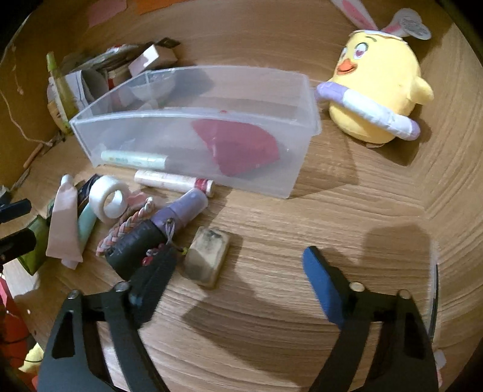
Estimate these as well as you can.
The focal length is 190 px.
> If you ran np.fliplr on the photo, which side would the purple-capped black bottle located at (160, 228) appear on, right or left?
right
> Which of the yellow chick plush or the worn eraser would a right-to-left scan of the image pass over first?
the yellow chick plush
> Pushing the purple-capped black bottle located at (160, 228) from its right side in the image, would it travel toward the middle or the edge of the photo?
the edge
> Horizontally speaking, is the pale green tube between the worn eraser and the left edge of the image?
yes
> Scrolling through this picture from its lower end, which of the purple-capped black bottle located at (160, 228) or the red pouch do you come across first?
the purple-capped black bottle
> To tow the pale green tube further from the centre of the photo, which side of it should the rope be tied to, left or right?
left
